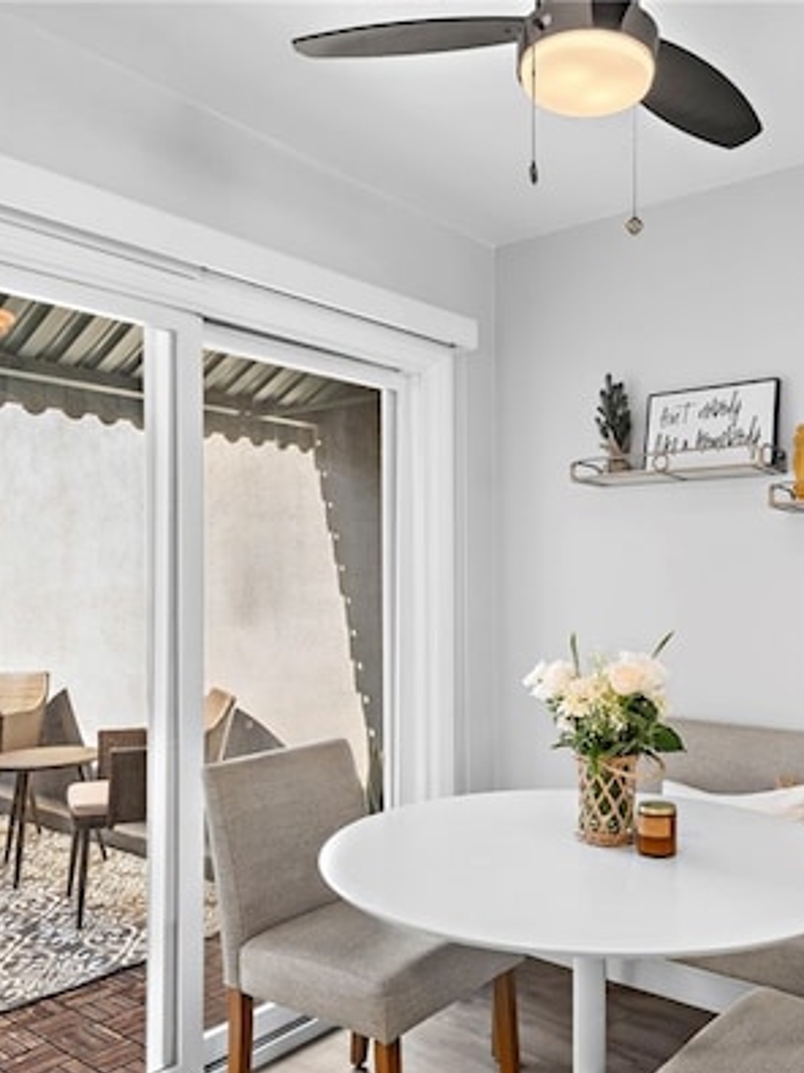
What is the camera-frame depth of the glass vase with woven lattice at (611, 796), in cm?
192.1
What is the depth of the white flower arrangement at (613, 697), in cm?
191.4
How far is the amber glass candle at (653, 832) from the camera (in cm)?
185.5
